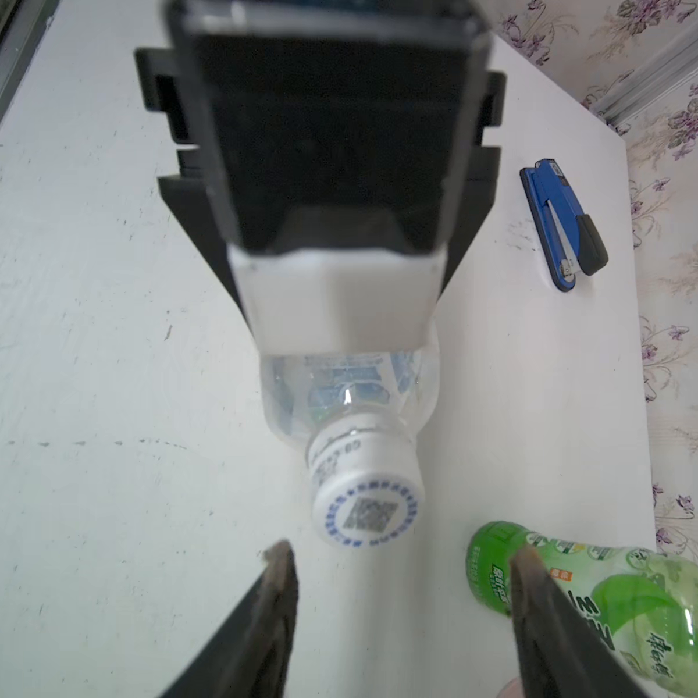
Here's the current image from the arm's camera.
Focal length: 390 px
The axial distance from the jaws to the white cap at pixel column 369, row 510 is 0.9 cm.
